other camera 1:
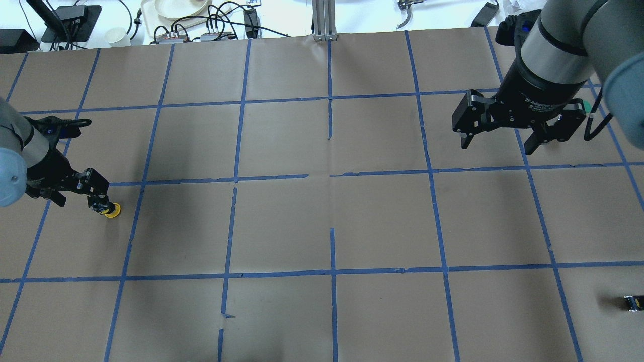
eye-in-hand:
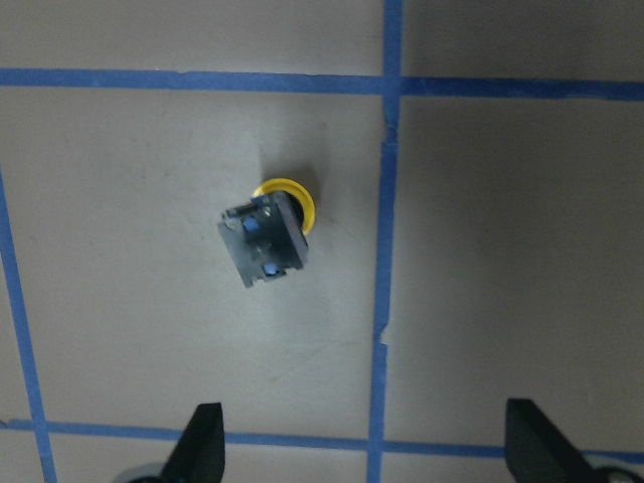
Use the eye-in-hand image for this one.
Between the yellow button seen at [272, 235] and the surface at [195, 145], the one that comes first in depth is the yellow button seen at [272, 235].
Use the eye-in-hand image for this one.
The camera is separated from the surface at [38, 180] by 29 cm.
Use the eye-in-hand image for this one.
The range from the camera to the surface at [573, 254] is 28 cm.
